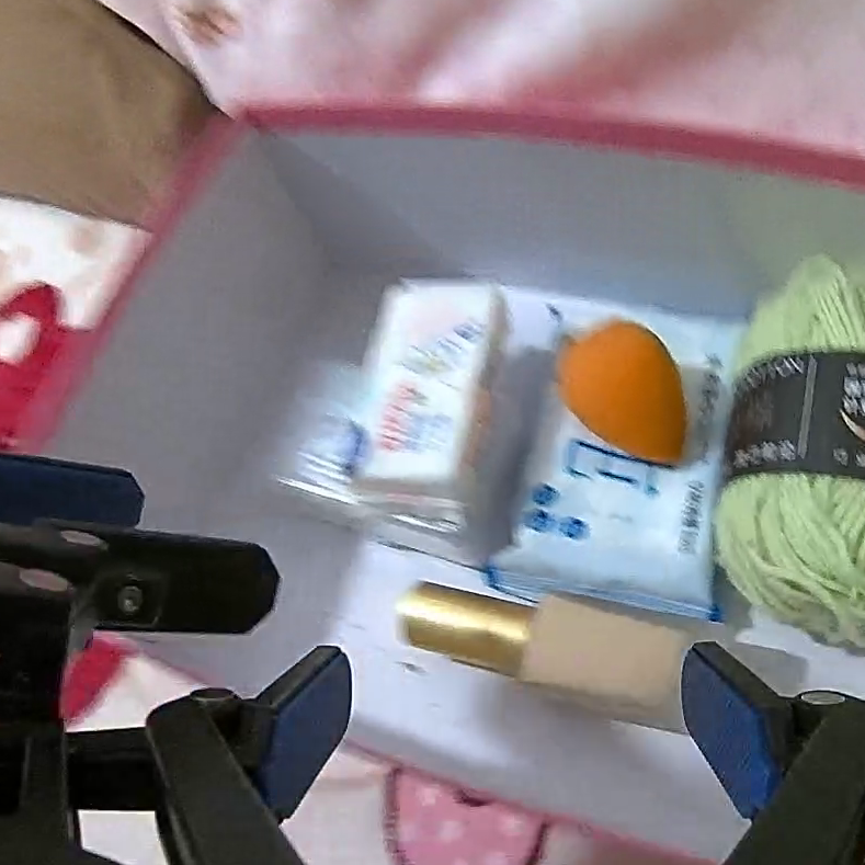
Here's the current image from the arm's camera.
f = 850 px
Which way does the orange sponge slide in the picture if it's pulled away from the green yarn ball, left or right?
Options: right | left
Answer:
left
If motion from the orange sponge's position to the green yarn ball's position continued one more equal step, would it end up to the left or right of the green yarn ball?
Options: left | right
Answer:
right
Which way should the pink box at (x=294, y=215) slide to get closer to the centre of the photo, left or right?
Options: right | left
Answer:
right
